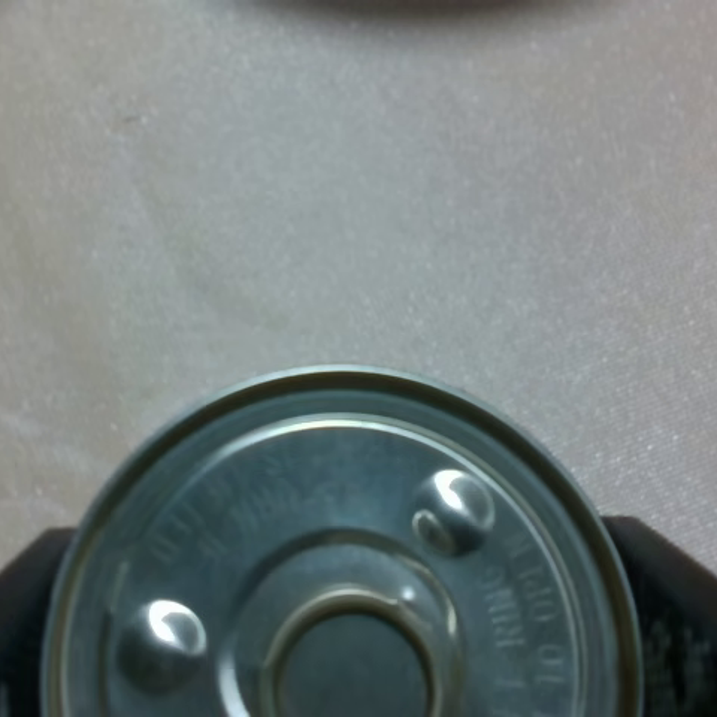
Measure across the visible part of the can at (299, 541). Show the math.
Actual span: about 5.7 cm
Endpoints: (73, 541), (610, 541)
Apparent span = 610 - 73 = 537 px
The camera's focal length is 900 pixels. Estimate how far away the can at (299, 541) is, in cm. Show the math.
Distance from the camera = focal length * actual span / apparent span = 900 * 5.7 / 537 = 9.6 cm
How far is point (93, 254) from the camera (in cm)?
14.0
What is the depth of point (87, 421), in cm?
13.5
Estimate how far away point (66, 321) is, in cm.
13.7
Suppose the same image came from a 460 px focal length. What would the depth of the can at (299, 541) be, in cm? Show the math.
Distance from the camera = focal length * actual span / apparent span = 460 * 5.7 / 537 = 4.9 cm
